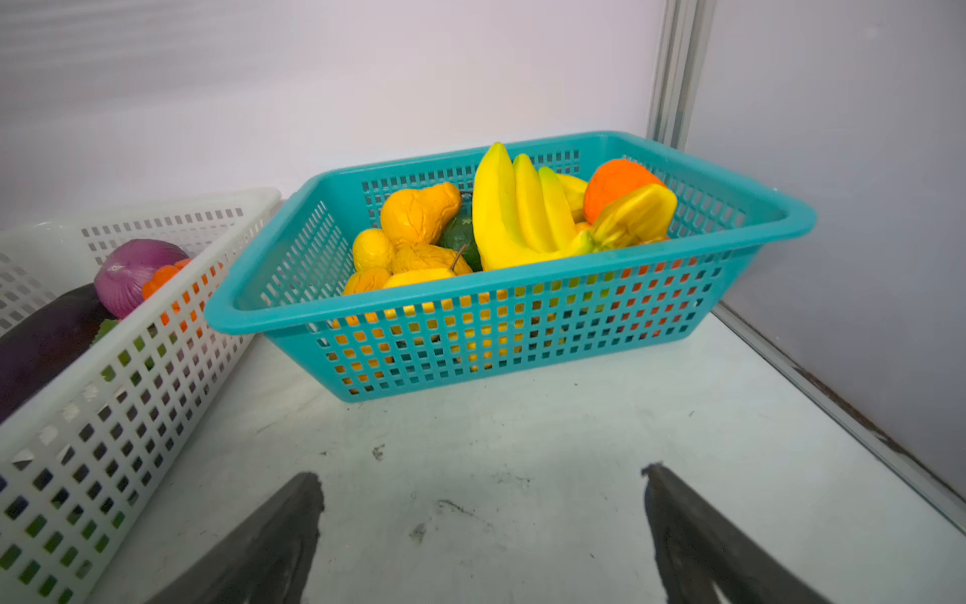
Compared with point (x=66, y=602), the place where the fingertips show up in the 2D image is higher.
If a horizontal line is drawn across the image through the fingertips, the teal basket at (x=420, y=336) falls above it.
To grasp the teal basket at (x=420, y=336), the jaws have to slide left.
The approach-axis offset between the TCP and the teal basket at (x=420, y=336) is 4.3 inches.
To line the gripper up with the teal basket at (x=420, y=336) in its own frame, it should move 1.2 inches to the left and 1.0 inches down.
